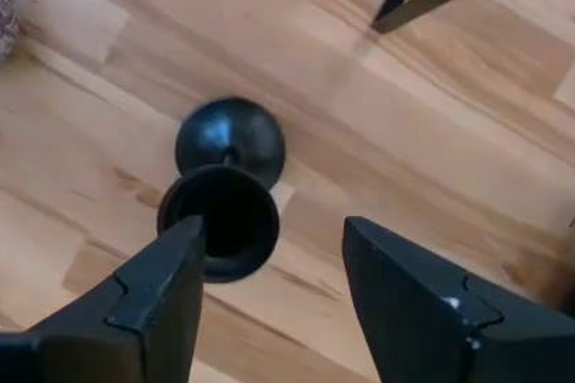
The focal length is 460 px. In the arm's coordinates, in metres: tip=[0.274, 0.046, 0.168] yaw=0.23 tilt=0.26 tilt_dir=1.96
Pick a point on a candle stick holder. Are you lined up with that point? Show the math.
Candle stick holder: pixel (232, 145)
Spot straight below the gripper: (267, 155)
Offset right in the picture ~ -0.022 m
Offset up in the picture ~ 0.006 m
Picture right, in the arm's axes = (cos(yaw), sin(yaw)) = (cos(0.23), sin(0.23)) = (0.974, 0.228)
Picture up, in the arm's axes = (-sin(yaw), cos(yaw)) = (-0.228, 0.974)
Move = offset right * picture right + offset up * picture up = -0.022 * (0.974, 0.228) + 0.006 * (-0.228, 0.974) = (-0.023, 0.001) m
Goal = tip + move = (0.274, 0.046) + (-0.023, 0.001) = (0.251, 0.047) m
Distance to move = sqrt((-0.023)**2 + 0.001**2) = 0.023 m
Lined up (within 0.02 m)? 0.023 >= 0.02, so no
